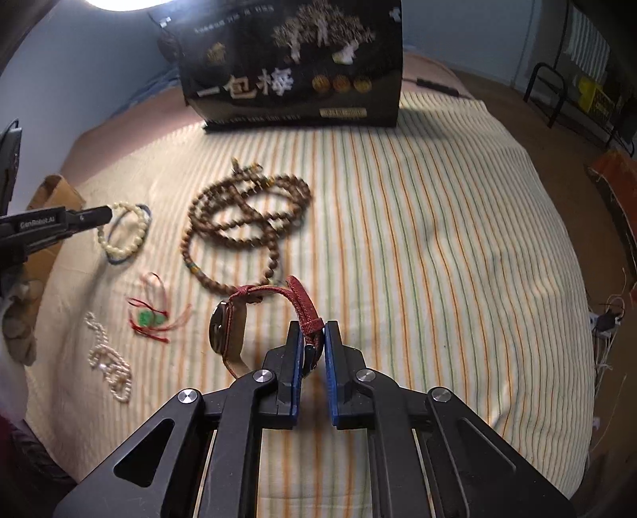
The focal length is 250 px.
As far as I can tell, the spot at pixel x=176, y=116 is 314 mm from the camera.
The estimated depth of the spot at pixel x=330, y=83 from the camera is 187 mm.
The real-world distance between the spot at pixel x=330, y=83 and the spot at pixel x=297, y=132 is approximately 63 mm.
In the real scene, the spot at pixel x=258, y=220 and the spot at pixel x=356, y=395 are separated by 137 mm, point to point.
From the spot at pixel x=187, y=295 to the spot at pixel x=198, y=78 it is 235 mm.
The range from the camera to the spot at pixel x=187, y=295 is 164 mm.
Comparing the spot at pixel x=356, y=395 with the spot at pixel x=258, y=220, the object at greater depth is the spot at pixel x=258, y=220.
